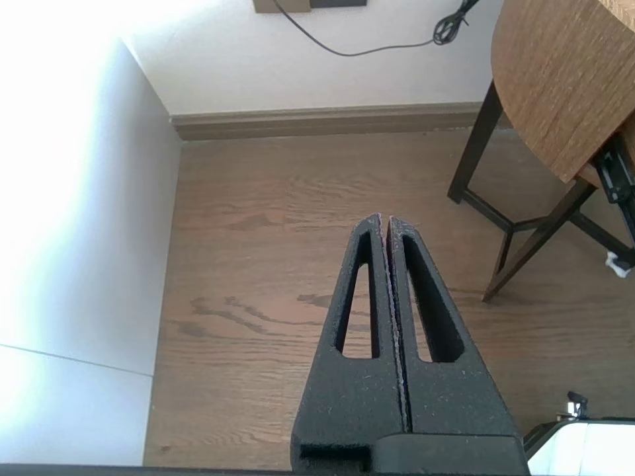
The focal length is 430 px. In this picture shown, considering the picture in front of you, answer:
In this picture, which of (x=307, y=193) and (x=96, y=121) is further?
(x=307, y=193)

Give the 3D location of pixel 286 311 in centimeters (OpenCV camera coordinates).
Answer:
(-5.8, 14.2, 83.8)

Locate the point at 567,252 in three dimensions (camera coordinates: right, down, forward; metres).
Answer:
(0.496, 0.028, 0.816)

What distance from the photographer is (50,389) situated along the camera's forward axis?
51.1 cm

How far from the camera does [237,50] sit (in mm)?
756

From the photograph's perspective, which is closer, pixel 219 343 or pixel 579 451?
pixel 579 451

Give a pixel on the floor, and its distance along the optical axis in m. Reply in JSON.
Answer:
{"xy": [256, 264], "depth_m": 0.877}

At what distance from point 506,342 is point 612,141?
52.3 cm

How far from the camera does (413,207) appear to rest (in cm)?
89.0

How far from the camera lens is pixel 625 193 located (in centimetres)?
34.5

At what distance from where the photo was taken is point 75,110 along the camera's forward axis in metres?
0.580

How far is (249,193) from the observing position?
0.938 m

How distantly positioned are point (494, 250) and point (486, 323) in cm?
15.0

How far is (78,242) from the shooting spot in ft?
1.892

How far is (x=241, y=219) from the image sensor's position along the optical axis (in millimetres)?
915

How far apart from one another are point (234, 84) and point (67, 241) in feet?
1.457

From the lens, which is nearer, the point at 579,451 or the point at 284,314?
the point at 579,451

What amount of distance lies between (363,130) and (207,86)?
13.15 inches
